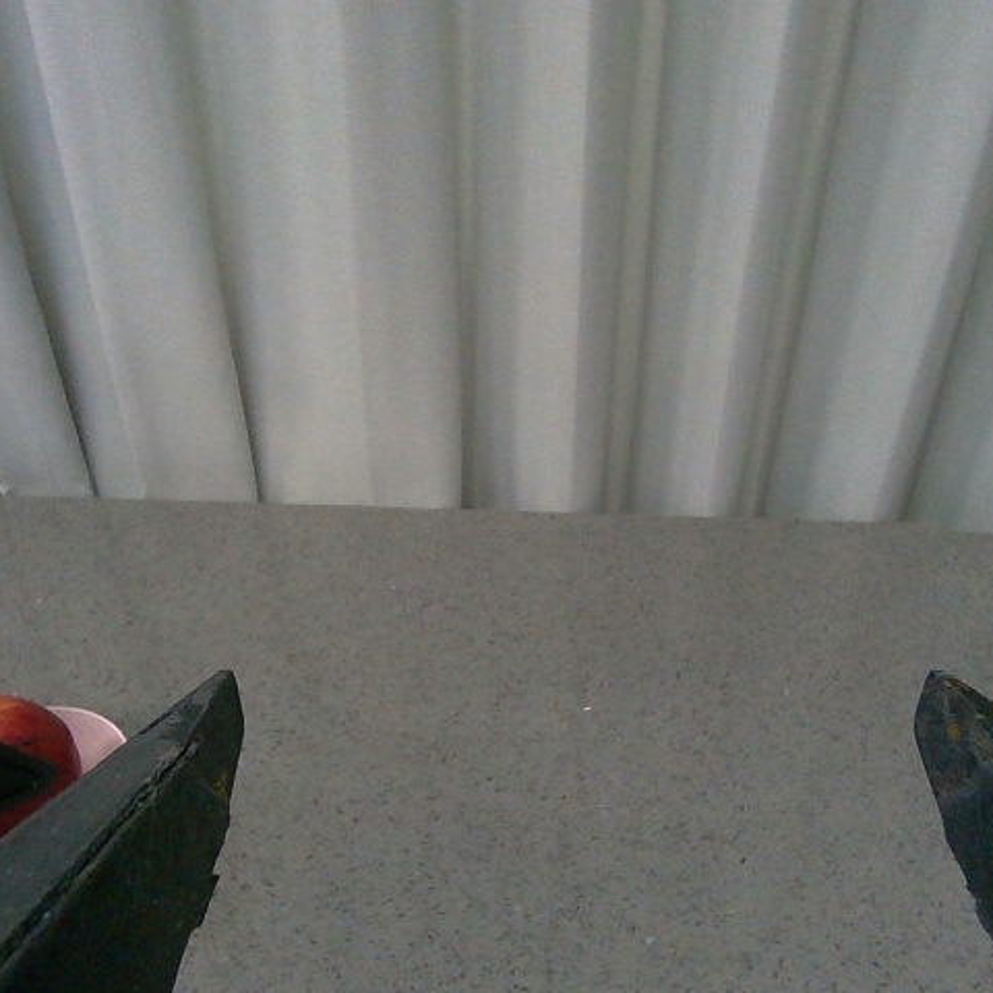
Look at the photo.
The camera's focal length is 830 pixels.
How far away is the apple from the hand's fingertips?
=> around 36.6 cm
